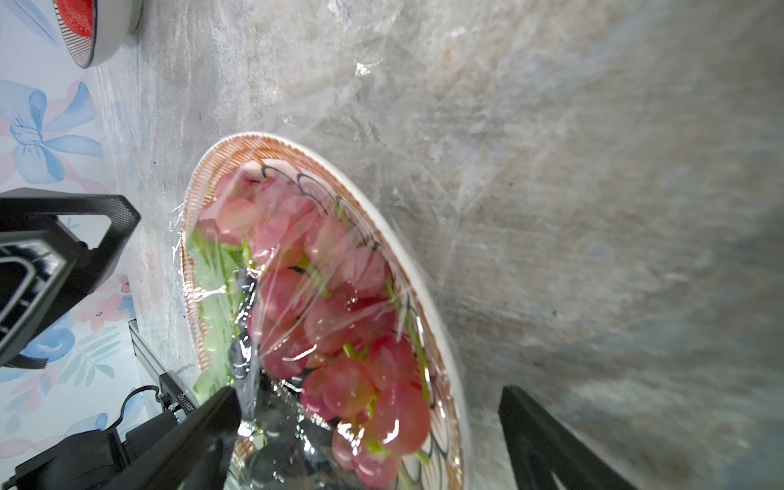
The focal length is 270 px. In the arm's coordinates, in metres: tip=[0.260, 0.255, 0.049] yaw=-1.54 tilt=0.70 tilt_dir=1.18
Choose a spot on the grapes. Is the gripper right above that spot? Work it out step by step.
Grapes: pixel (292, 292)
Going straight down, the gripper lands at: (430, 350)
Offset right in the image: about -0.036 m
Offset up in the image: about 0.030 m
Image right, in the arm's axes = (cos(yaw), sin(yaw)) = (cos(-1.54), sin(-1.54)) = (0.031, -1.000)
Image up, in the arm's axes = (-sin(yaw), cos(yaw)) = (1.000, 0.031)
Move = offset right * image right + offset up * image up = -0.036 * (0.031, -1.000) + 0.030 * (1.000, 0.031) = (0.029, 0.037) m
Target = tip + move = (0.260, 0.255) + (0.029, 0.037) = (0.289, 0.292) m
Distance to move = sqrt(0.029^2 + 0.037^2) = 0.047 m
Lined up (within 0.02 m)? 0.047 >= 0.02, so no
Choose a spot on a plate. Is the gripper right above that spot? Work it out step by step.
Plate: pixel (237, 145)
Going straight down, the gripper lands at: (430, 350)
Offset right in the image: about -0.080 m
Offset up in the image: about 0.085 m
Image right, in the arm's axes = (cos(yaw), sin(yaw)) = (cos(-1.54), sin(-1.54)) = (0.031, -1.000)
Image up, in the arm's axes = (-sin(yaw), cos(yaw)) = (1.000, 0.031)
Move = offset right * image right + offset up * image up = -0.080 * (0.031, -1.000) + 0.085 * (1.000, 0.031) = (0.083, 0.083) m
Target = tip + move = (0.260, 0.255) + (0.083, 0.083) = (0.343, 0.338) m
Distance to move = sqrt(0.083^2 + 0.083^2) = 0.117 m
Lined up (within 0.02 m)? 0.117 >= 0.02, so no
